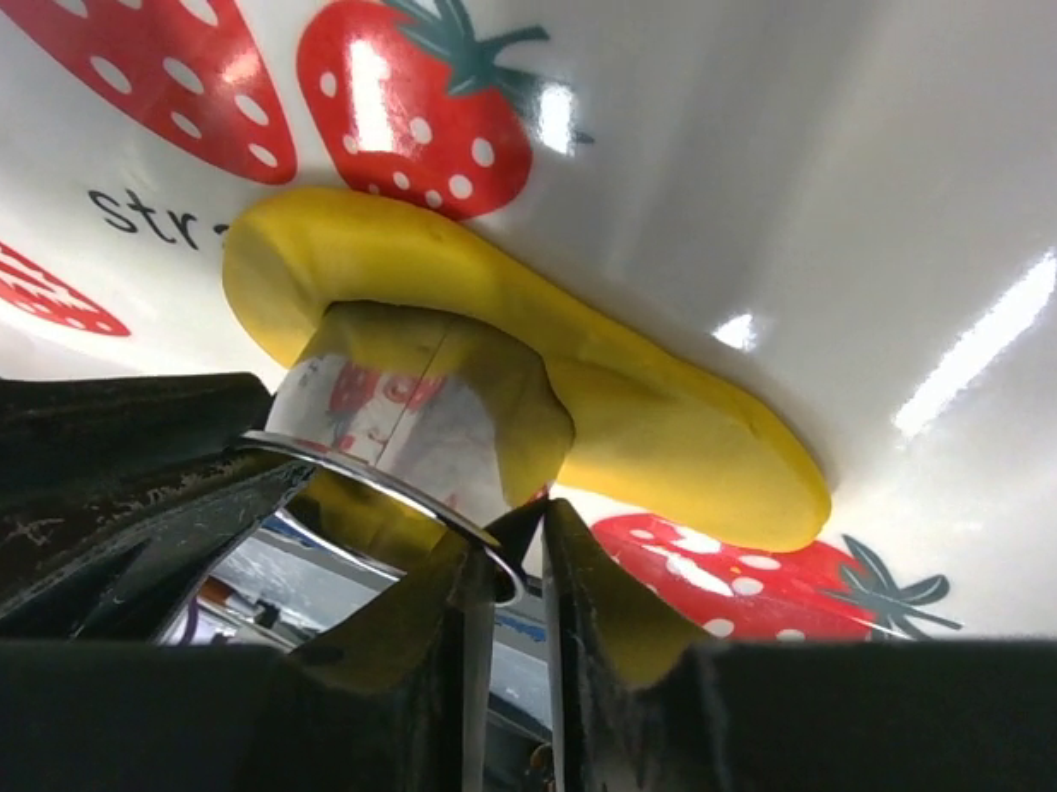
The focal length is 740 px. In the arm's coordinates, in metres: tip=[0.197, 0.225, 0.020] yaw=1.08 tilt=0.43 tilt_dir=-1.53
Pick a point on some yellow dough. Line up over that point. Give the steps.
Yellow dough: pixel (684, 449)
Spot straight below the gripper: (549, 439)
Error right in the picture ≈ 0.026 m
Error up in the picture ≈ 0.025 m
Picture right, in the arm's axes = (cos(yaw), sin(yaw)) = (cos(1.08), sin(1.08)) = (0.471, 0.882)
Picture up, in the arm's axes = (-sin(yaw), cos(yaw)) = (-0.882, 0.471)
Move = error right × picture right + error up × picture up = 0.026 × (0.471, 0.882) + 0.025 × (-0.882, 0.471) = (-0.010, 0.035) m
Target = tip + move = (0.197, 0.225) + (-0.010, 0.035) = (0.187, 0.260) m
Length of the move = √((-0.010)² + 0.035²) = 0.036 m
Lined up to begin with (within 0.02 m)? 0.036 ≥ 0.02, so no
